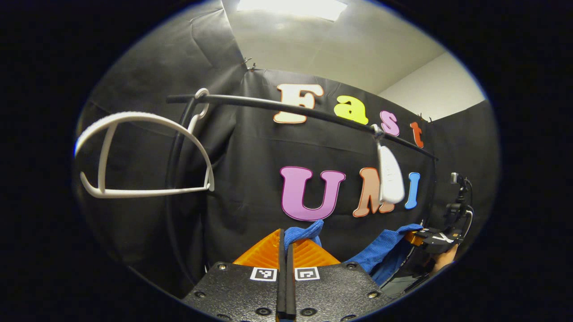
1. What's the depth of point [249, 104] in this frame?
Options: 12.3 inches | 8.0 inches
8.0 inches
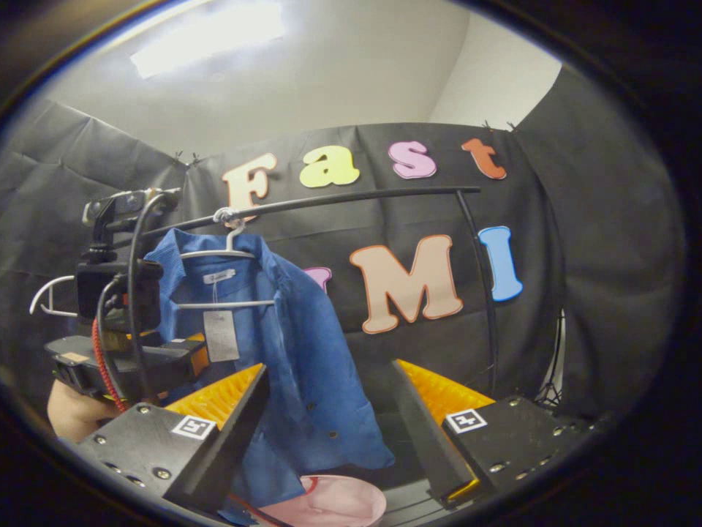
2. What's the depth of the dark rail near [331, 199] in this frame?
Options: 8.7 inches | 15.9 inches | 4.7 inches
15.9 inches
